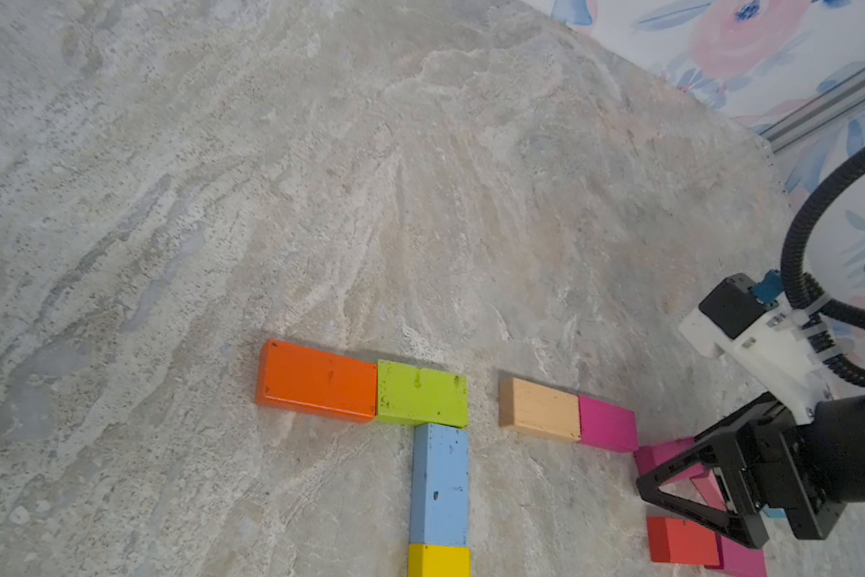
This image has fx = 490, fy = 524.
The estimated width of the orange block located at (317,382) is thirty millimetres.
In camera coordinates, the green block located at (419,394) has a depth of two hundred seventy millimetres.
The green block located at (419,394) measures twenty-nine millimetres across.
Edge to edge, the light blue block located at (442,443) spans thirty-one millimetres.
